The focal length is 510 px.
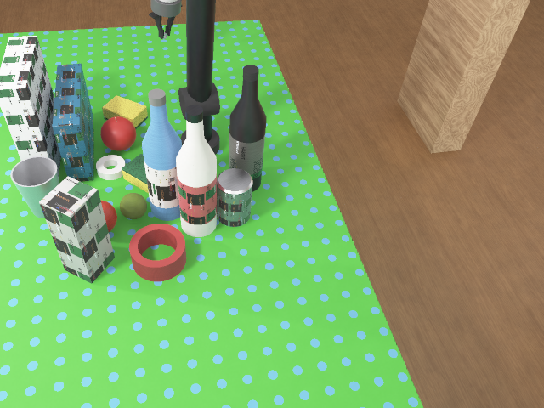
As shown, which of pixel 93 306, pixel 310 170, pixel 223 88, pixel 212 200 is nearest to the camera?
pixel 93 306

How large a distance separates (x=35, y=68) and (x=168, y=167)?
0.354 metres

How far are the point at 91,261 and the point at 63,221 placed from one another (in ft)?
0.393

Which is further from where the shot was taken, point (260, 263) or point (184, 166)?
point (260, 263)

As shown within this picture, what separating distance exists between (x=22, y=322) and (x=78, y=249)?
0.171 metres

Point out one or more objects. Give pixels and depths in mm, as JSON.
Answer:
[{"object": "sponge", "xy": [126, 110], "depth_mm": 1270}, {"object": "bottle", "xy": [161, 160], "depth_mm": 960}, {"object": "can", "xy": [234, 197], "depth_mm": 1020}]

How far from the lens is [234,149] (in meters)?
1.079

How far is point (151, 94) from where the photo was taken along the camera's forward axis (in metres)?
0.891

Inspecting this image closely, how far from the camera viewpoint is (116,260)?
101.1 cm

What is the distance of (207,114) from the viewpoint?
114.7 cm

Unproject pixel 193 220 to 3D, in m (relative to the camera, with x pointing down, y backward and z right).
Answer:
(0.033, -1.028, -0.159)

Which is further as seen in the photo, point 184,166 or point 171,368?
point 184,166

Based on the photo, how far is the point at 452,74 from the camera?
201.9 cm

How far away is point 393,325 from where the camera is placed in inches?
65.25

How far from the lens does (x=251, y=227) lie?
3.599 feet

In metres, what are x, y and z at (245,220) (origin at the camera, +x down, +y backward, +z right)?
(0.035, -1.089, -0.057)

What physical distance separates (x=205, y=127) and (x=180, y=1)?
0.374 m

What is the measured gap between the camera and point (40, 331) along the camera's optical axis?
2.935 ft
